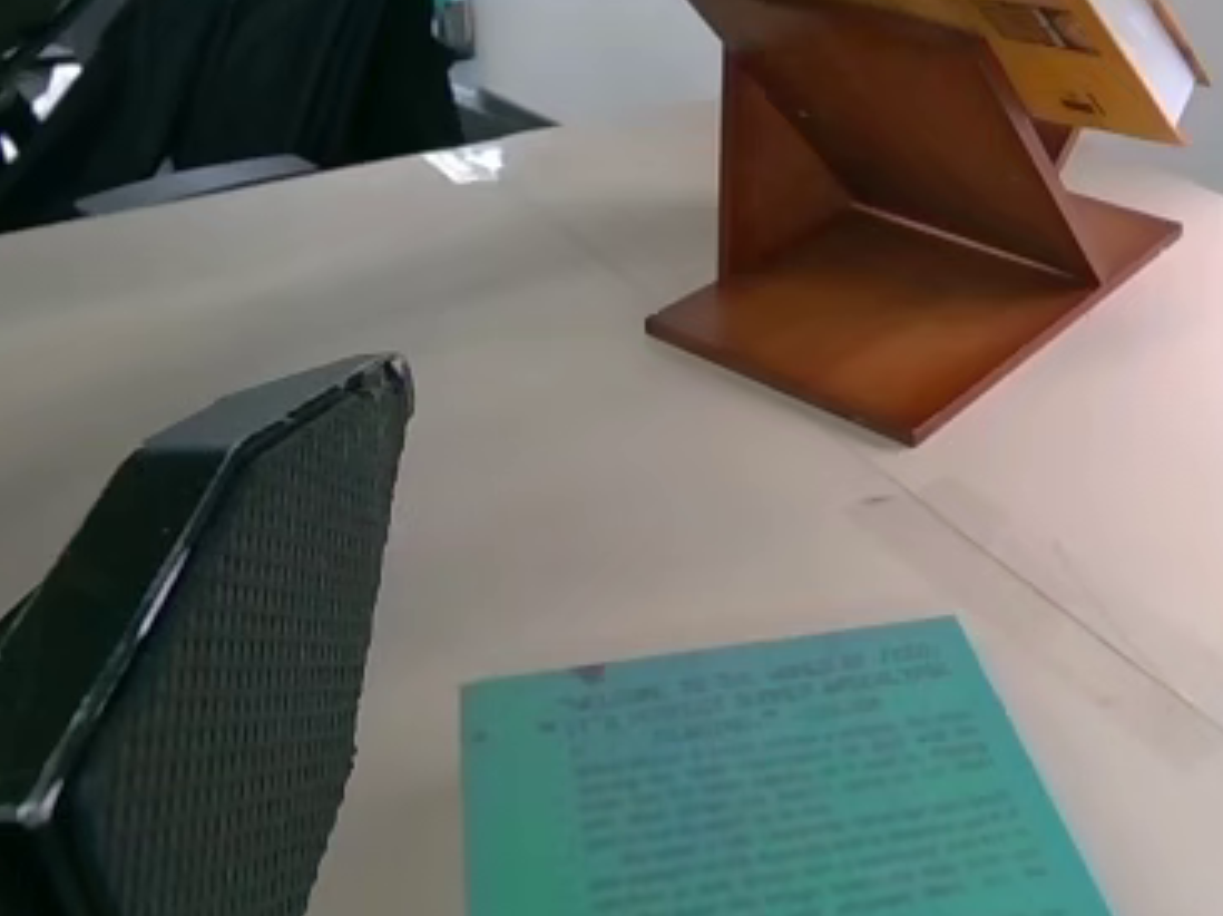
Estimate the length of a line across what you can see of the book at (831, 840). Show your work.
True size ≈ 16.2 cm
Opposite edges: (466, 840), (1070, 840)
Apparent size = 1070 − 466 = 604 px
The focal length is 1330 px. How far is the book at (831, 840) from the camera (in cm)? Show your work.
Distance = focal length × true size / apparent size = 1330 × 16.2 / 604 = 35.7 cm
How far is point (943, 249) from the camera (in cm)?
70.8
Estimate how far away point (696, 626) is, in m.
0.460
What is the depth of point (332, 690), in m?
0.086
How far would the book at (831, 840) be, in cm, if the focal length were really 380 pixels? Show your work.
Distance = focal length × true size / apparent size = 380 × 16.2 / 604 = 10.2 cm
